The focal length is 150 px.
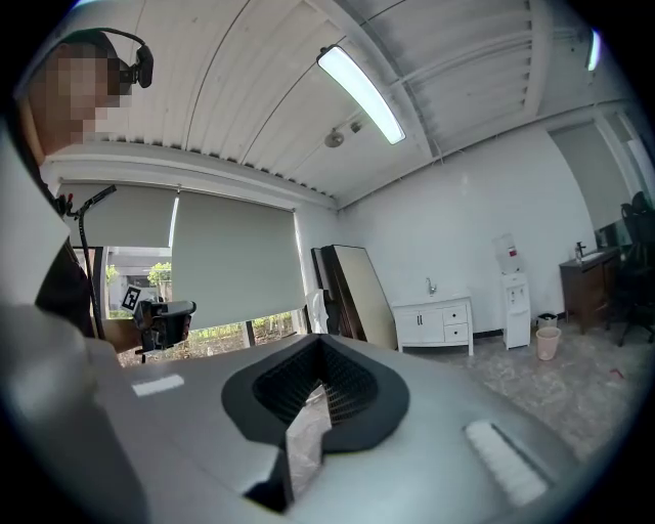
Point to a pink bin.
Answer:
[548, 343]

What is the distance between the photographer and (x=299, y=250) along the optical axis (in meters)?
2.550

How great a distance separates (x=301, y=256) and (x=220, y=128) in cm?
205.7

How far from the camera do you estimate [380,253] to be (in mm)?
2706

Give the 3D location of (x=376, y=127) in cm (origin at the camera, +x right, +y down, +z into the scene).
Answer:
(66.5, -163.8, 154.2)

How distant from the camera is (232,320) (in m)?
1.604

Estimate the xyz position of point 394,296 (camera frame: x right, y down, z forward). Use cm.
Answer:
(123.4, 66.4, 249.1)

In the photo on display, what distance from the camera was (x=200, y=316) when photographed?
1370mm

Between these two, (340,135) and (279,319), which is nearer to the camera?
(340,135)

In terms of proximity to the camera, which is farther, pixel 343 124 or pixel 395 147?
pixel 395 147

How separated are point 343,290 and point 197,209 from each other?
2235 mm

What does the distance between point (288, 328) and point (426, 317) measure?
205.4cm

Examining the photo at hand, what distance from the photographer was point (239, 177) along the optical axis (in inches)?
71.33

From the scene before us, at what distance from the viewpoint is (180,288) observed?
130.1 cm

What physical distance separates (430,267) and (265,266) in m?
2.461

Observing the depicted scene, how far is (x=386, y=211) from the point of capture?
2.619 meters

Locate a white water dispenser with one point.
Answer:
(514, 298)

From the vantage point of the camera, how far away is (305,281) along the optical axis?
2.443 metres

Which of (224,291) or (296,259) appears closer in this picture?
(224,291)
